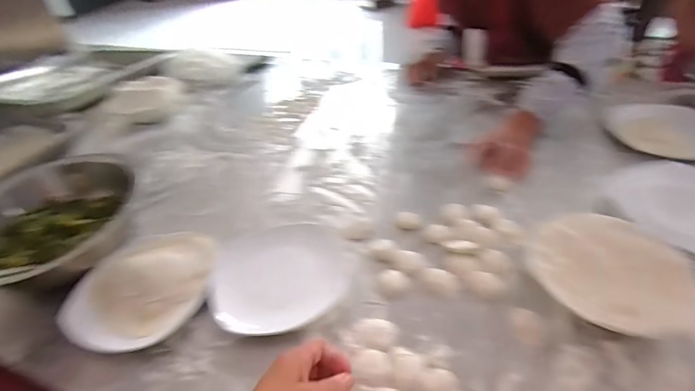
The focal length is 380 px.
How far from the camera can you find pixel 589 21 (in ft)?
2.304

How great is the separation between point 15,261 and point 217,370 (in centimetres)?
41.5

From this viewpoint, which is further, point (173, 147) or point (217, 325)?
point (173, 147)

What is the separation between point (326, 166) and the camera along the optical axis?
75.1 cm

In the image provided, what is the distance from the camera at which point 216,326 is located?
0.492 metres

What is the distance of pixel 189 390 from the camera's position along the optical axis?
0.445 m

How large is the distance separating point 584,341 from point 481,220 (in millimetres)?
213

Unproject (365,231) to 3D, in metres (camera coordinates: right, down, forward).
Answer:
(0.027, 0.057, 0.597)

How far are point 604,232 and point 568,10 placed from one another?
527 millimetres

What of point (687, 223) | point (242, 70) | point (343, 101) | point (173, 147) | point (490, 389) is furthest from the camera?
point (242, 70)

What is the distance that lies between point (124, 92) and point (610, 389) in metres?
1.110

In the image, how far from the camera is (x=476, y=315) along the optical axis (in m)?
0.475

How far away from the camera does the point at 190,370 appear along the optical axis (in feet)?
1.504

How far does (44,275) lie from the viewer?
0.528 m

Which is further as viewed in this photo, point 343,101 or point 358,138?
point 343,101

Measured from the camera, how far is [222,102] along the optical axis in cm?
104.3

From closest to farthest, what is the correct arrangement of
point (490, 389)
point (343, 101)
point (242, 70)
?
point (490, 389)
point (343, 101)
point (242, 70)

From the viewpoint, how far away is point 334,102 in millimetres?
945

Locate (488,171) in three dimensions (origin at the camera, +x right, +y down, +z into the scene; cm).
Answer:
(24.0, -4.1, 65.8)

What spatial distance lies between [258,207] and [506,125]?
511mm

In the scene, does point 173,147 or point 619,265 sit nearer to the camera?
point 619,265

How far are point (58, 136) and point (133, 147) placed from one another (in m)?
0.243

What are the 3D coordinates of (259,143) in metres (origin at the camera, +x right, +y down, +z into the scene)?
(-0.193, -0.114, 0.845)
